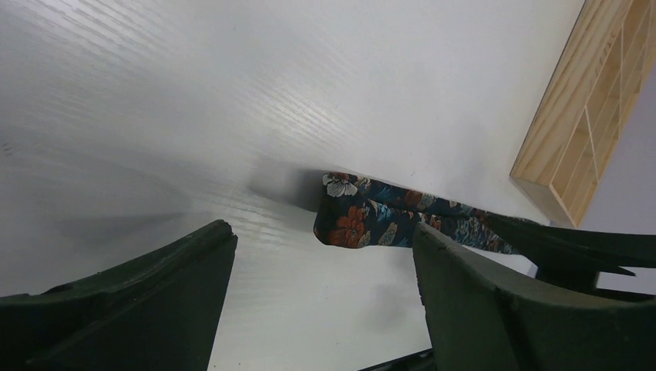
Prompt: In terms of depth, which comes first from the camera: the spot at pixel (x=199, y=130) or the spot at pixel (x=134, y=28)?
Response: The spot at pixel (x=134, y=28).

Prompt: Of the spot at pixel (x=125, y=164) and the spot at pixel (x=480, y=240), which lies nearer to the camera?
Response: The spot at pixel (x=125, y=164).

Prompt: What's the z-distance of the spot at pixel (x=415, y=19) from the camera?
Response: ~219 millimetres.

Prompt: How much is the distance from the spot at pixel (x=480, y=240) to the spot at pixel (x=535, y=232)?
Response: ~138 millimetres.

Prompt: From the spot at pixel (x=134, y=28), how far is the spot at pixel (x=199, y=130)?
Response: ~43 millimetres.

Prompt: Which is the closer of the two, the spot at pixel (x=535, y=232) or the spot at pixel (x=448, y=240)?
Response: The spot at pixel (x=448, y=240).

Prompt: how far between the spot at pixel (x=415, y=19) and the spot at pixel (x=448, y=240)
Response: ~167 millimetres.

